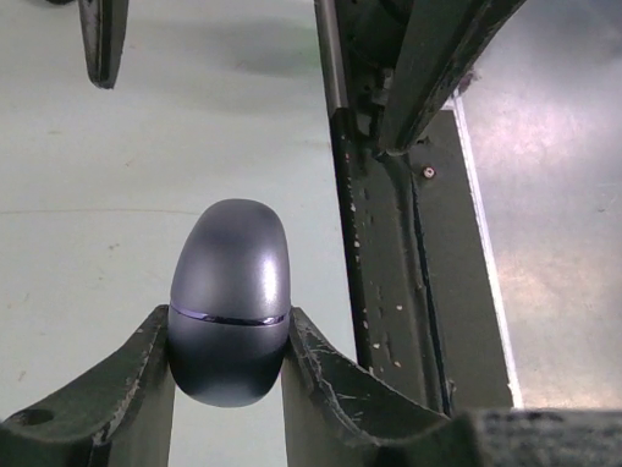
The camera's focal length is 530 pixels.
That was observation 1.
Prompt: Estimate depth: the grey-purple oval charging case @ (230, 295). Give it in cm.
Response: 10.9 cm

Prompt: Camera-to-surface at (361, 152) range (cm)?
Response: 47.8 cm

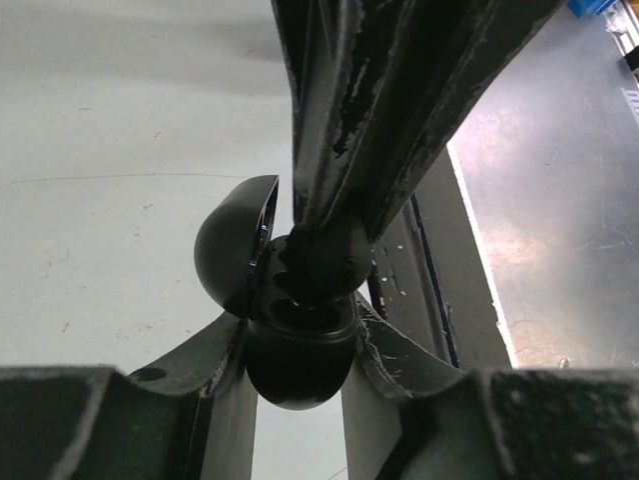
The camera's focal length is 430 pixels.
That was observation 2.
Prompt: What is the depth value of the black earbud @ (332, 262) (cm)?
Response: 8.6 cm

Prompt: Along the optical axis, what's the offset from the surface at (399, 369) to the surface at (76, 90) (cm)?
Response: 28.9 cm

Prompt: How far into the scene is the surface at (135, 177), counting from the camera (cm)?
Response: 35.6 cm

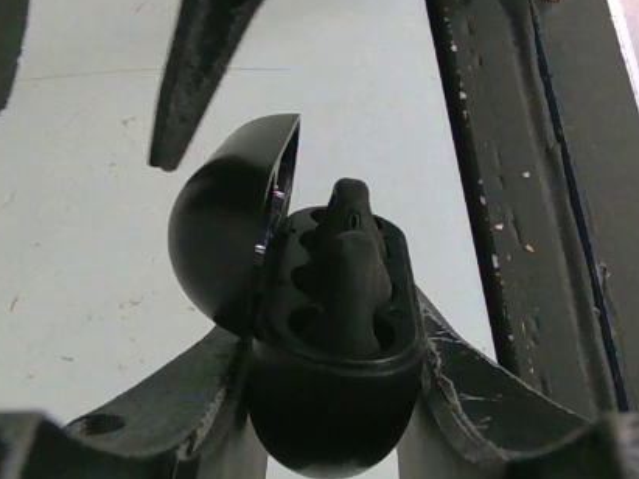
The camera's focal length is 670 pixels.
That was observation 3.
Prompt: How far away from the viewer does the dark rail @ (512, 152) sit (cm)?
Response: 39.4 cm

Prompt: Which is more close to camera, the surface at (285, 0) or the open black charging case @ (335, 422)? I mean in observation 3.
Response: the open black charging case @ (335, 422)

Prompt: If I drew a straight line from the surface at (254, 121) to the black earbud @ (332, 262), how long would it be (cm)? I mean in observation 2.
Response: 35.5 cm

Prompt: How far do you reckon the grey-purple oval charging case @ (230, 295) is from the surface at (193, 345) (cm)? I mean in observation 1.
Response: 1.3 cm

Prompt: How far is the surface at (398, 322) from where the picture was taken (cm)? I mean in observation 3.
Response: 9.9 cm

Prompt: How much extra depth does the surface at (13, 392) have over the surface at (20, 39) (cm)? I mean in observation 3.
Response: 21.3 cm

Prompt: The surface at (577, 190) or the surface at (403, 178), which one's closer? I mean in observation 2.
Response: the surface at (403, 178)

